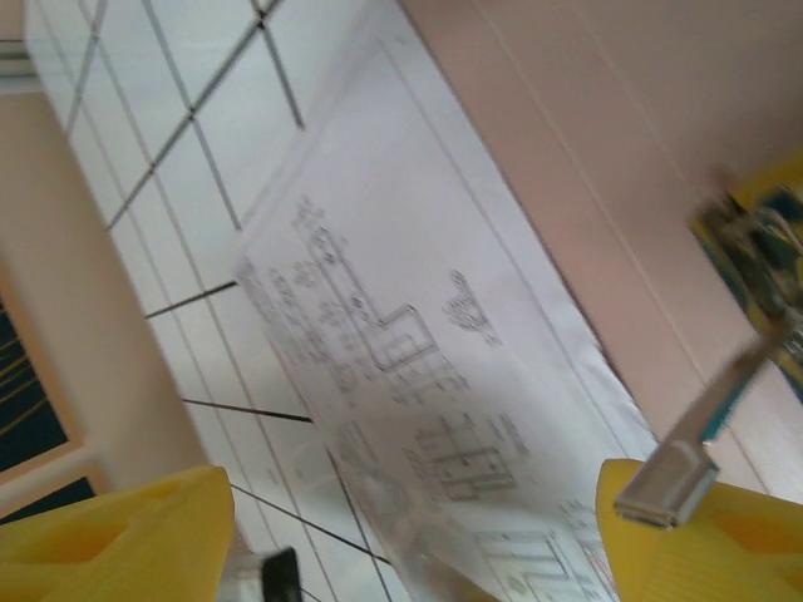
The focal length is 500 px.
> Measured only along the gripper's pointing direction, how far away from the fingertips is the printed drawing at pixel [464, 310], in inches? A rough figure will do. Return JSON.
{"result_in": 4}
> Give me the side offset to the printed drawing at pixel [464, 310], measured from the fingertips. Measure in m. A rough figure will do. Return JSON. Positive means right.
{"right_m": 0.02}
